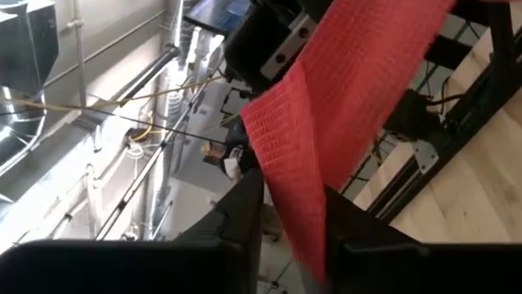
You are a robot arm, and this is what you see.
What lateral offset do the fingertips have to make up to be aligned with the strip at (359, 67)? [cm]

Laterally, the strip at (359, 67) lies away from the gripper tips by 2.6 cm right.

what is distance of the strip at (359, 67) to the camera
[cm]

The distance between the lens and the strip at (359, 67) is 10.1 cm.

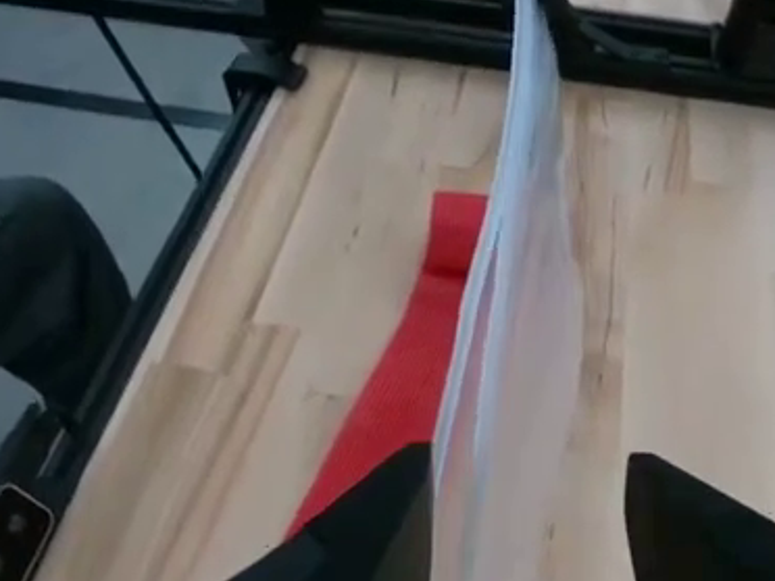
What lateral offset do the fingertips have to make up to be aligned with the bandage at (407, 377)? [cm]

Laterally, the bandage at (407, 377) lies away from the gripper tips by 4.8 cm left.

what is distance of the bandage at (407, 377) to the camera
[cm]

The distance between the lens and the bandage at (407, 377) is 37.6 cm.

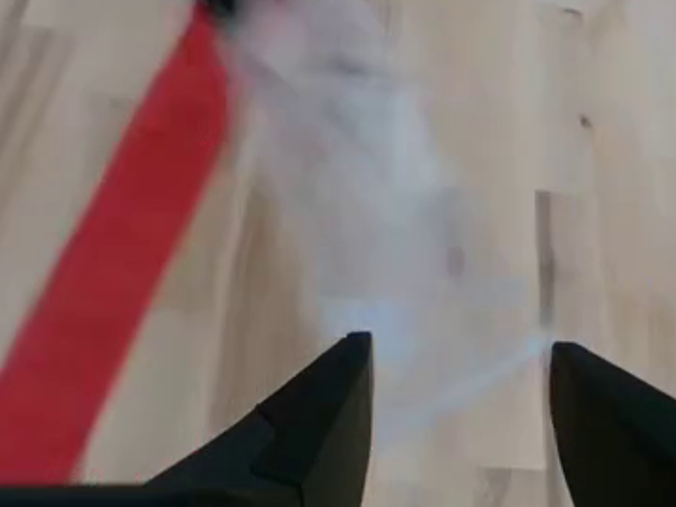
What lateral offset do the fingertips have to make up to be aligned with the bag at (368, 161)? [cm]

Laterally, the bag at (368, 161) lies away from the gripper tips by 3.6 cm left.

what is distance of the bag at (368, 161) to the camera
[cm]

The distance between the lens and the bag at (368, 161) is 35.9 cm.

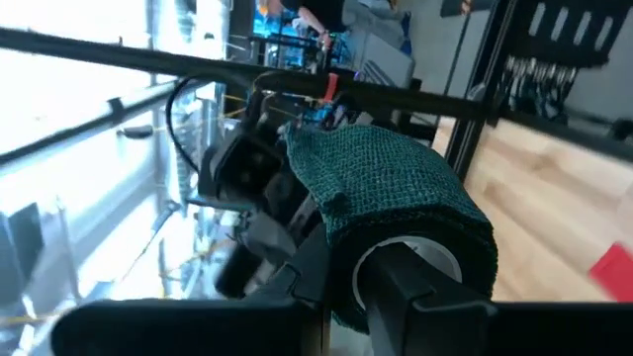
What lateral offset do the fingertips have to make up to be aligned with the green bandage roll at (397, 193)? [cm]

Laterally, the green bandage roll at (397, 193) lies away from the gripper tips by 1.1 cm right.

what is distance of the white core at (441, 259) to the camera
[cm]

The distance between the lens and the white core at (441, 259) is 9.1 cm.

